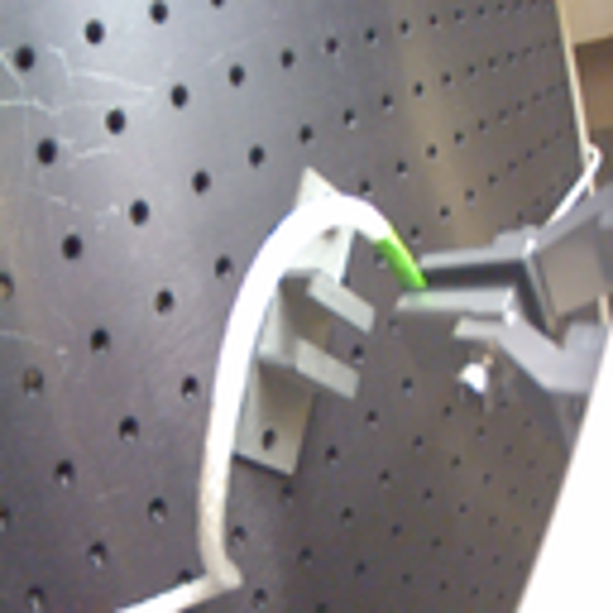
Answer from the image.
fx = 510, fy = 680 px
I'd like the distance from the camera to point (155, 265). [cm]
16.6cm
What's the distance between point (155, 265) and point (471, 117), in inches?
7.5in
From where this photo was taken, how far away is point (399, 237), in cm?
23.4cm
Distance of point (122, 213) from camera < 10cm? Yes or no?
no
